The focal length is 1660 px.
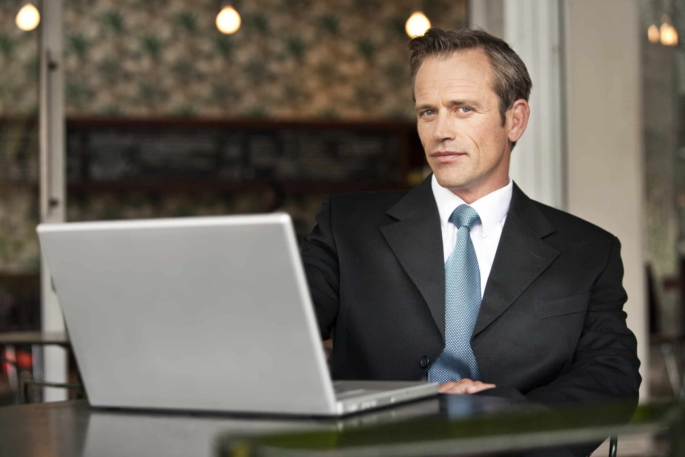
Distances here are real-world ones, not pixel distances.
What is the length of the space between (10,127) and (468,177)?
5.01 metres

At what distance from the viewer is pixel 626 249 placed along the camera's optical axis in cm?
628

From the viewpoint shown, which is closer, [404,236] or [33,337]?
[404,236]

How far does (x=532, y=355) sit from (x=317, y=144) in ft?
38.3

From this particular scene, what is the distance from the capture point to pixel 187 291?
177 cm

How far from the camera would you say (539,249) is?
3.00 metres

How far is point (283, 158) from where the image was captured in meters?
14.4

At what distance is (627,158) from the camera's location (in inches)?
246

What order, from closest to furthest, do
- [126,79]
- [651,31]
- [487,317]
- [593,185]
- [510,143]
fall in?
[487,317] < [510,143] < [593,185] < [651,31] < [126,79]

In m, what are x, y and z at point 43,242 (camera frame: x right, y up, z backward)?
(-0.34, -0.02, -1.90)

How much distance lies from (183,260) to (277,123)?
12.5 meters

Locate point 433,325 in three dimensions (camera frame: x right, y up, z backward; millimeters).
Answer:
(158, -167, -2867)

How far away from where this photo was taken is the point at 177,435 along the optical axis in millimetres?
1726

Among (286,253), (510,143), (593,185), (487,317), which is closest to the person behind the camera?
(286,253)

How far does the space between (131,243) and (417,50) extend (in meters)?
1.41

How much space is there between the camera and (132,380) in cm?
199

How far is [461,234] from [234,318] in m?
1.29

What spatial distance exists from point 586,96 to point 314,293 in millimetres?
3258

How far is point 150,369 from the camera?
1932mm

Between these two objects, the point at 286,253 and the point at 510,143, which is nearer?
the point at 286,253

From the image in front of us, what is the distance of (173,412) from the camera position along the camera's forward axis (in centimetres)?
200

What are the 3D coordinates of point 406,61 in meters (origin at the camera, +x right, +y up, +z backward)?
(0.58, 1.54, -15.25)

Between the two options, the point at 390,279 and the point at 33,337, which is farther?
the point at 33,337
